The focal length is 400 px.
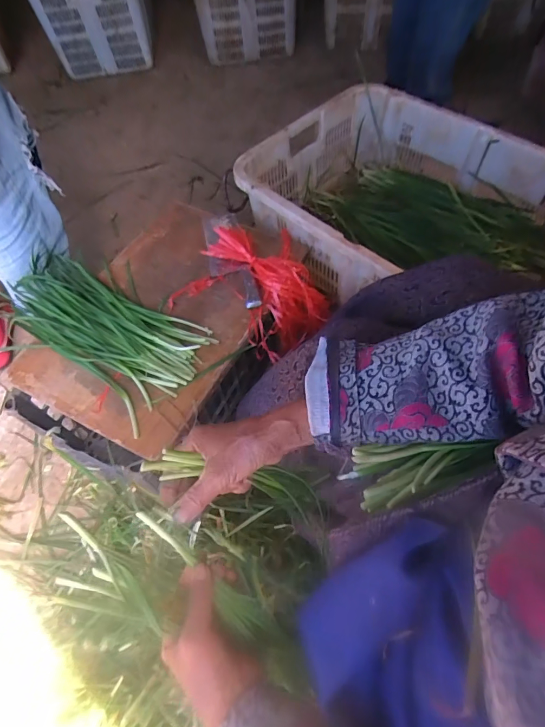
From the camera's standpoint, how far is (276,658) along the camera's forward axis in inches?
14.59

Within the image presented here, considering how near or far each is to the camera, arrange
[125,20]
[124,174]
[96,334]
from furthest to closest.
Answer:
[125,20] → [124,174] → [96,334]

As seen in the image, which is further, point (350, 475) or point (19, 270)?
point (19, 270)

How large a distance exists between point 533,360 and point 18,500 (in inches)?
40.91

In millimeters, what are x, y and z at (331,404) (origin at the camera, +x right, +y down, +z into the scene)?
(55, 38, 374)

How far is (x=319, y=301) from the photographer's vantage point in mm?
828

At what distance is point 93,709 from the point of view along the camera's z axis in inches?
24.76

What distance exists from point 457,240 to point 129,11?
206.1 centimetres

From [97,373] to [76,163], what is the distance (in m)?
1.217

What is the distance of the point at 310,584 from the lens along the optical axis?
1.841 feet

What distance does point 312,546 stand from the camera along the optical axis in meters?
0.604

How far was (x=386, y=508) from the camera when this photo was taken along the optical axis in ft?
1.138

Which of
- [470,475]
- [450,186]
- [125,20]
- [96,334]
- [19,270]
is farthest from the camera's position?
[125,20]

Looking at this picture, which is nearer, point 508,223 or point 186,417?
point 186,417

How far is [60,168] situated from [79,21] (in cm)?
93.2

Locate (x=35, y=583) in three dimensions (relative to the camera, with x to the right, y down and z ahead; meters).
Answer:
(-0.470, 0.437, 0.803)

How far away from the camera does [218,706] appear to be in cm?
32.6

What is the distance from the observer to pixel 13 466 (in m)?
0.962

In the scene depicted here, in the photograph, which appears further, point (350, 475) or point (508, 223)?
point (508, 223)

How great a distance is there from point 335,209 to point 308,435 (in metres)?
0.744

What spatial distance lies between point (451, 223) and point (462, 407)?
71.2 centimetres

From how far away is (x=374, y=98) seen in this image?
3.396 ft

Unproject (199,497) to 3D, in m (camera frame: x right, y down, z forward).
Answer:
(-0.068, 0.126, 0.377)
